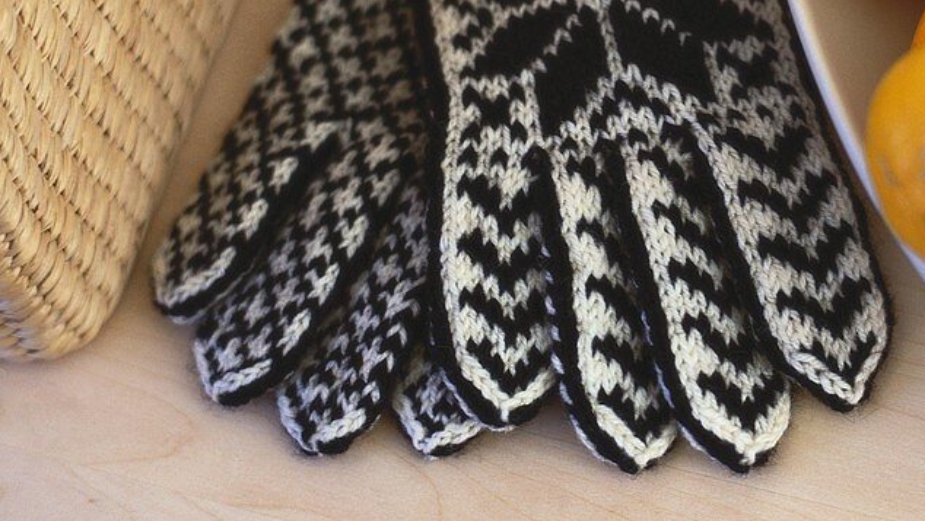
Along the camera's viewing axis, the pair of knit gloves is 615 mm out.
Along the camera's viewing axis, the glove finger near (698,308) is 581 mm out.
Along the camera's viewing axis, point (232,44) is 671 mm out.
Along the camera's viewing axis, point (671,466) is 583 mm out.
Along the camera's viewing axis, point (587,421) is 571 mm out.
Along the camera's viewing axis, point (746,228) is 589 mm out.
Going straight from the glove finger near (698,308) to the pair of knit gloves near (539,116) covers 77 mm.
